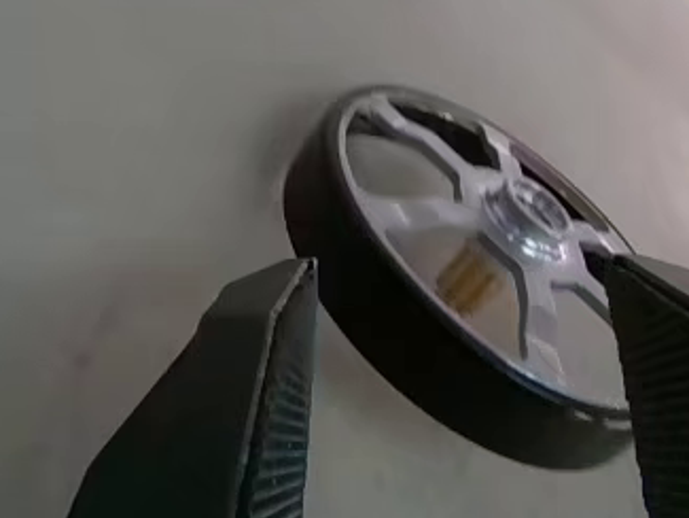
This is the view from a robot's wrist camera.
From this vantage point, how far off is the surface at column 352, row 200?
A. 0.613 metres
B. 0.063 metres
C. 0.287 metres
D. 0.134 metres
D.
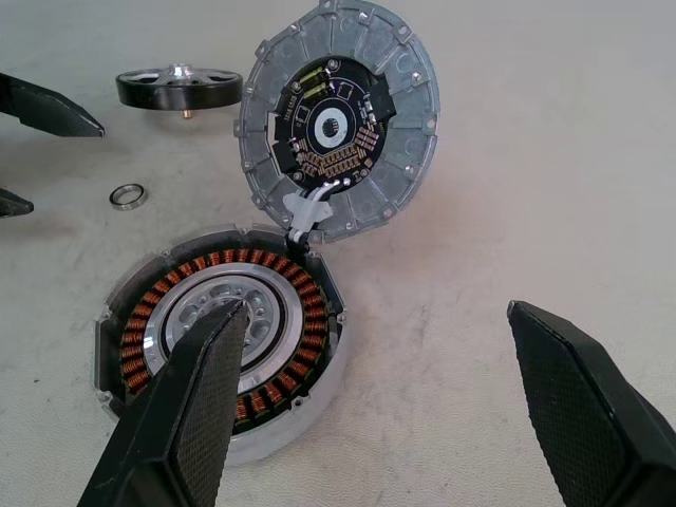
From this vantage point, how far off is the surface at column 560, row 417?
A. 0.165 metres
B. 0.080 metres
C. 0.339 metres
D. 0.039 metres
B.
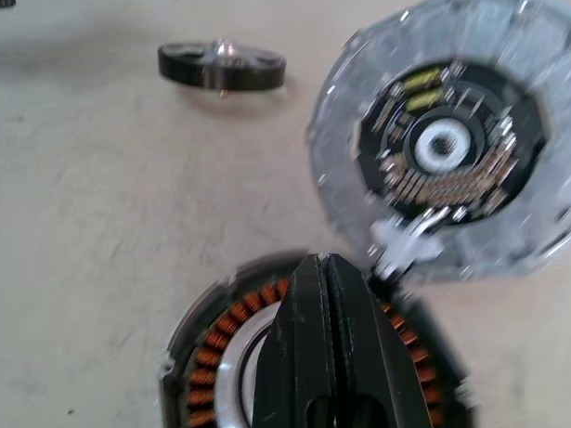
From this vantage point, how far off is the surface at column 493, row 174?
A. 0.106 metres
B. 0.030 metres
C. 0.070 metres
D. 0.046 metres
A.
